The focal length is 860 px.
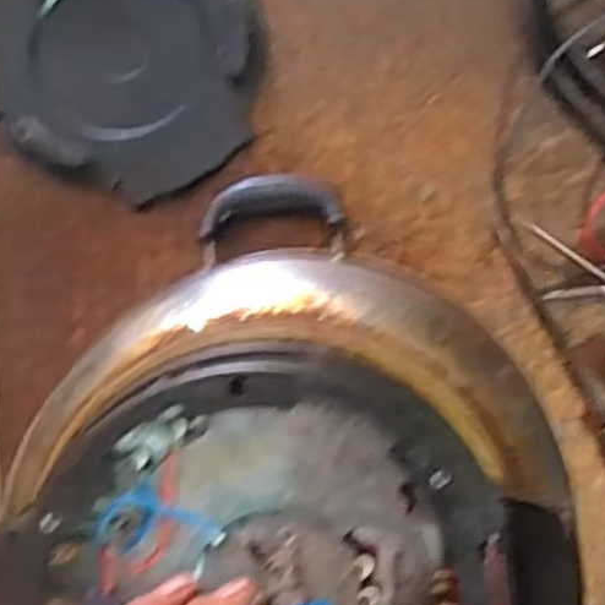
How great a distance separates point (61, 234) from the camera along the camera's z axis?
0.572m

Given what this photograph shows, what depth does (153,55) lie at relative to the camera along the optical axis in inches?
22.51

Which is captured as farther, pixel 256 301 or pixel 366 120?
pixel 366 120

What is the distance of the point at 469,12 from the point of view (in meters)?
0.558

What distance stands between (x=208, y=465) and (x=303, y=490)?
0.044 meters

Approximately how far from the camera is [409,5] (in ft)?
1.852

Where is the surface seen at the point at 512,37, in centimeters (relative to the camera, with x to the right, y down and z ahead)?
(14.0, -17.7, 55.7)

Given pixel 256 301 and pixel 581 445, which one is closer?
pixel 256 301

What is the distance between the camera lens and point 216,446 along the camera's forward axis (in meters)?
0.398

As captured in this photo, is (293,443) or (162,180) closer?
(293,443)

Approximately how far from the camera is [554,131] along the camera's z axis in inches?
21.44

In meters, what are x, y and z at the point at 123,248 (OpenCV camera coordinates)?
(-0.114, -0.035, 0.566)

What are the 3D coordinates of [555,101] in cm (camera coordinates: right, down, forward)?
(16.5, -13.2, 54.4)

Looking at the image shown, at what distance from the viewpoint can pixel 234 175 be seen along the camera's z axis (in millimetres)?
571

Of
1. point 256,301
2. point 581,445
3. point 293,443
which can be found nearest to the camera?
point 293,443

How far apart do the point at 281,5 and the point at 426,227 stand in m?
0.179

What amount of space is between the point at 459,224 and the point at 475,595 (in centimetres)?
26.9

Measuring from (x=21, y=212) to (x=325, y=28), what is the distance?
23.2 cm

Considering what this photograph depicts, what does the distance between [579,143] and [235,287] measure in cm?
24.6

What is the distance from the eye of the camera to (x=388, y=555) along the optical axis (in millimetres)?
384

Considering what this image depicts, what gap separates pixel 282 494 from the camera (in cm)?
39.2

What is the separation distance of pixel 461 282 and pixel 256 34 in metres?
0.213

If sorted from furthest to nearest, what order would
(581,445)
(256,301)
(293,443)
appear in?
(581,445), (256,301), (293,443)
